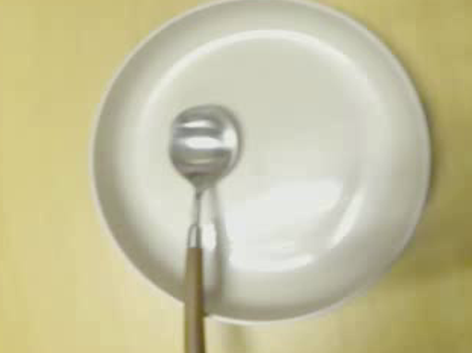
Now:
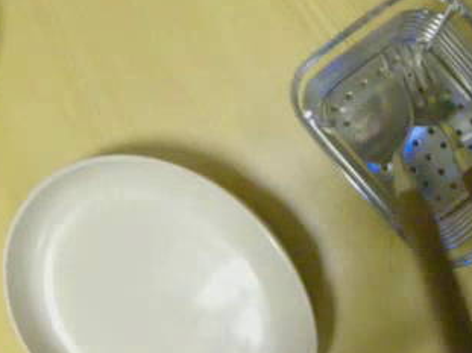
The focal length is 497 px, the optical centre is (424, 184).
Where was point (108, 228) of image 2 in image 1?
[252, 66]
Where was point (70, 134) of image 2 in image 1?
out of view
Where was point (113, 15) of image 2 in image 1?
out of view
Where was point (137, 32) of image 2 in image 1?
out of view
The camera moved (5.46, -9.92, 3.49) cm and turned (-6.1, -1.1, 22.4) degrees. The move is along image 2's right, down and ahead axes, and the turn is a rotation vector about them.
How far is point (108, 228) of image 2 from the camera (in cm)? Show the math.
In image 1: (252, 66)
Lens distortion: too large to triangulate
Depth ≈ 25.4 cm
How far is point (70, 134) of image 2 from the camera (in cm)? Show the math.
In image 1: out of view, so can't triangulate
Depth ≈ 25.5 cm
